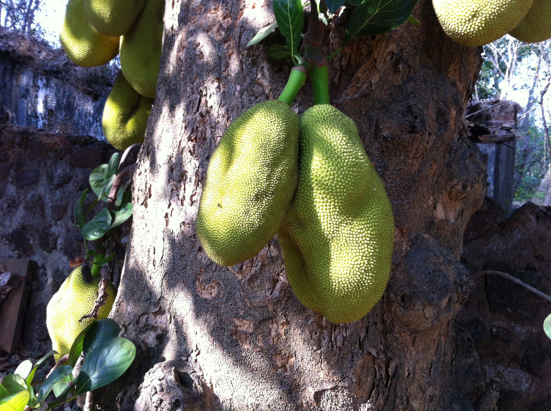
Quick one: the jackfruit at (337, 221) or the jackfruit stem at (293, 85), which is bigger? the jackfruit
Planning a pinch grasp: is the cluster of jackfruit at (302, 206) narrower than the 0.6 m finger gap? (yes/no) yes
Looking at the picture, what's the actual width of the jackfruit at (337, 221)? roughly 0.183 m
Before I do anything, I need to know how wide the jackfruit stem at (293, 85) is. roughly 0.026 m
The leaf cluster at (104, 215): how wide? roughly 0.146 m
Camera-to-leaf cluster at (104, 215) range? roughly 1.456 m
